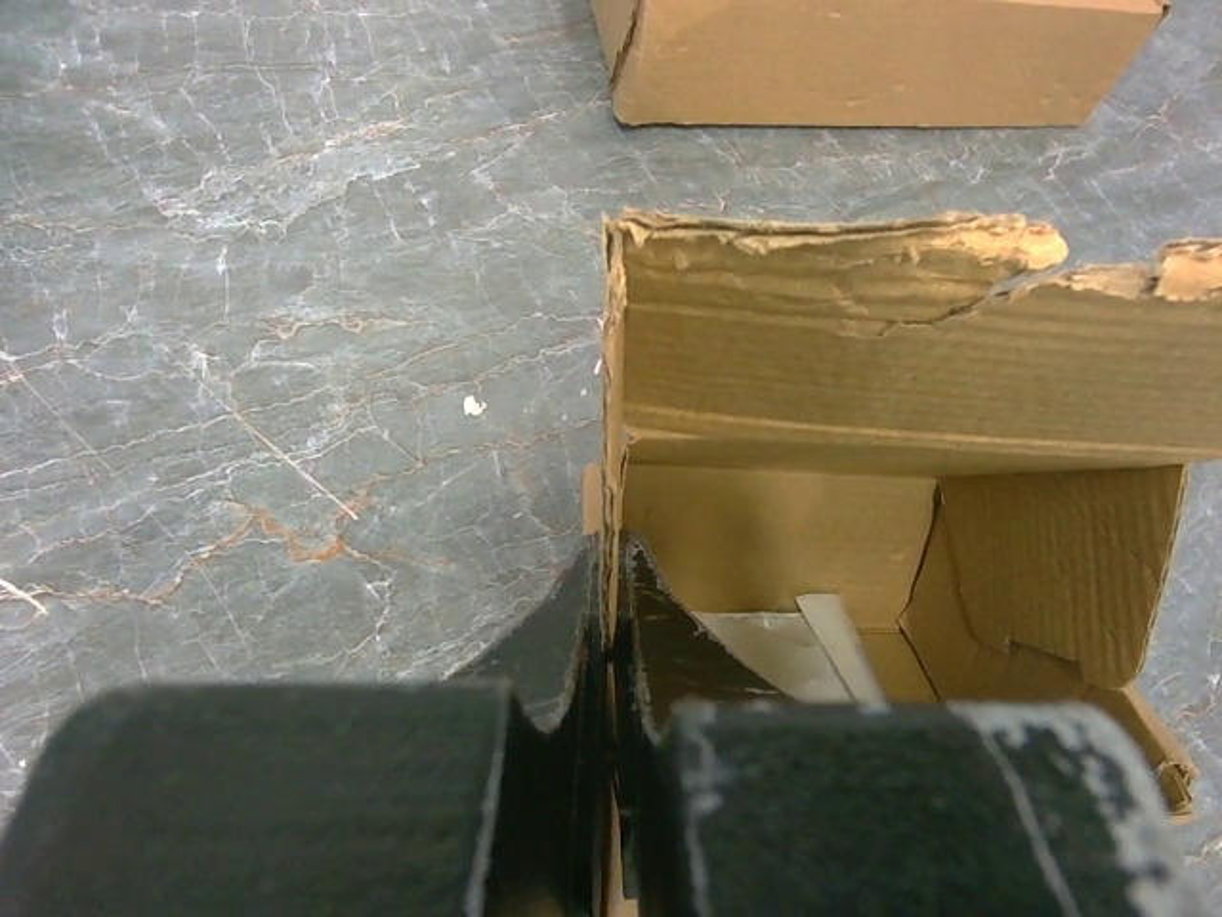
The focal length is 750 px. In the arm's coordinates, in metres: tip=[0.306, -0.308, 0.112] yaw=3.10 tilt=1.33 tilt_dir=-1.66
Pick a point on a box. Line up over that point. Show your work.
Box: pixel (711, 62)
Spot straight below the gripper: (610, 558)
Error right in the image: about 0.053 m
Error up in the image: about 0.242 m
Image right, in the arm's axes = (cos(yaw), sin(yaw)) = (cos(3.10), sin(3.10)) = (-0.999, 0.042)
Image up, in the arm's axes = (-sin(yaw), cos(yaw)) = (-0.042, -0.999)
Move = error right * image right + error up * image up = 0.053 * (-0.999, 0.042) + 0.242 * (-0.042, -0.999) = (-0.063, -0.240) m
Goal = tip + move = (0.306, -0.308) + (-0.063, -0.240) = (0.243, -0.548) m
Distance to move = sqrt((-0.063)^2 + (-0.240)^2) = 0.248 m
Lined up already (within 0.02 m)? 0.248 >= 0.02, so no
